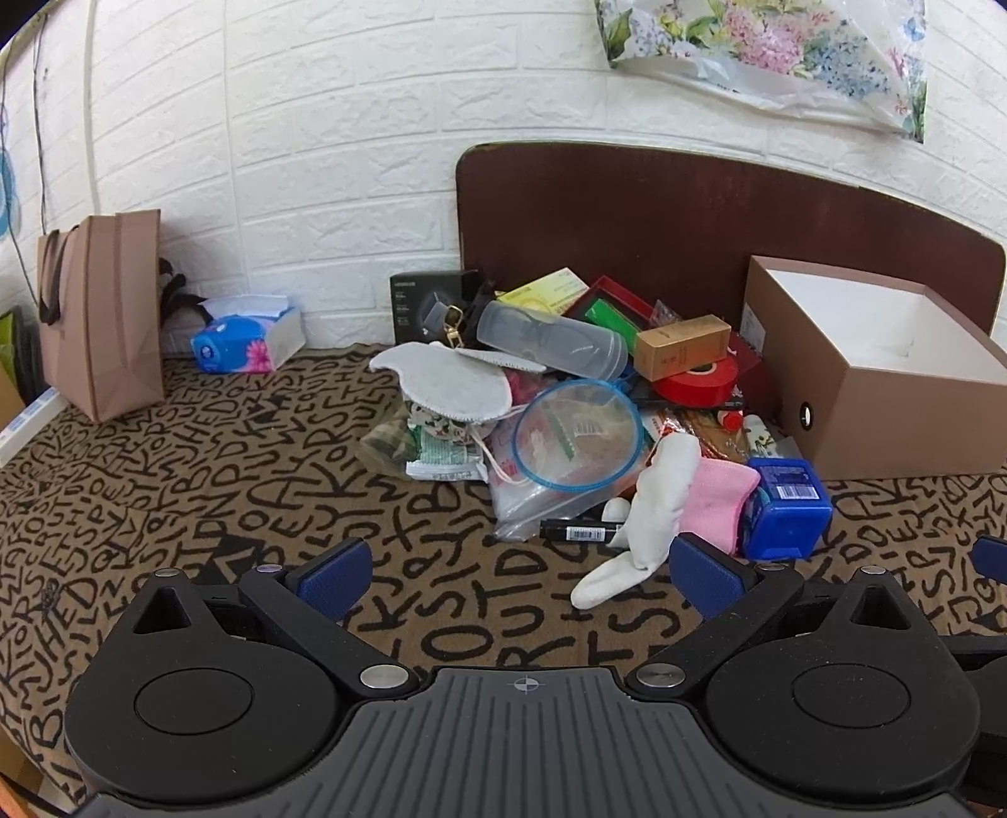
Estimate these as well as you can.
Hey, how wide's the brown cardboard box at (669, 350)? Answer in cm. 3.8 centimetres
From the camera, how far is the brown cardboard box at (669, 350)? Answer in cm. 33.4 centimetres
